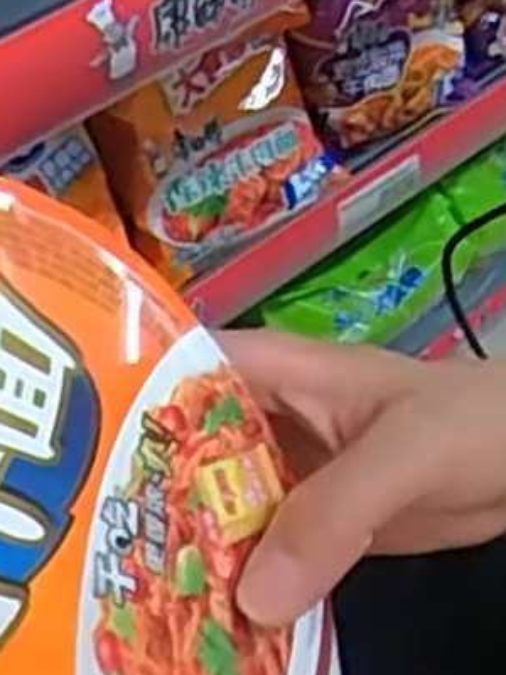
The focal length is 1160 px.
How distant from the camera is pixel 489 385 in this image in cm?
30.9

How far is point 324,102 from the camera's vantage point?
2.432ft

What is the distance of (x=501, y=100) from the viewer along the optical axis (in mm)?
849

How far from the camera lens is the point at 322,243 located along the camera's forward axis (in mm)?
784

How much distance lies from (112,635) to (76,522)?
0.023 m

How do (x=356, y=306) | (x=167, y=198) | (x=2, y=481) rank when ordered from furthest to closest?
(x=356, y=306), (x=167, y=198), (x=2, y=481)

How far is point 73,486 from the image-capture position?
241 millimetres

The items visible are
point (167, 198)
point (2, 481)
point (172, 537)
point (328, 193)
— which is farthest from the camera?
point (328, 193)

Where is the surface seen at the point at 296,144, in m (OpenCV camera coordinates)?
(0.027, -0.121, 0.722)

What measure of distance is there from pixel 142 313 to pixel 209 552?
0.056 m

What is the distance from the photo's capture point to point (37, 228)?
24.9cm

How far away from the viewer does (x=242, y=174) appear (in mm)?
702

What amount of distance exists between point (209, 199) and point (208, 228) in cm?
1.7

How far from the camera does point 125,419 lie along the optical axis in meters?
0.256

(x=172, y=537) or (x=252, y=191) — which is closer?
(x=172, y=537)

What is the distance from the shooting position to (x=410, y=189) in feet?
2.729

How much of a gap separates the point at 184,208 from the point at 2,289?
45.5cm

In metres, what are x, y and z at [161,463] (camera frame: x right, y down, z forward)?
(-0.021, 0.028, 0.259)

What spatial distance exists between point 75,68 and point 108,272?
0.692ft

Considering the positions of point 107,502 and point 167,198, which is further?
point 167,198

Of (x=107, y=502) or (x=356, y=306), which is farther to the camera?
(x=356, y=306)

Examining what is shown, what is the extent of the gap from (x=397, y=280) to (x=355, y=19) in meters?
0.256

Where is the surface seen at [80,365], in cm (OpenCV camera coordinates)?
(-3.7, 0.6, 24.9)
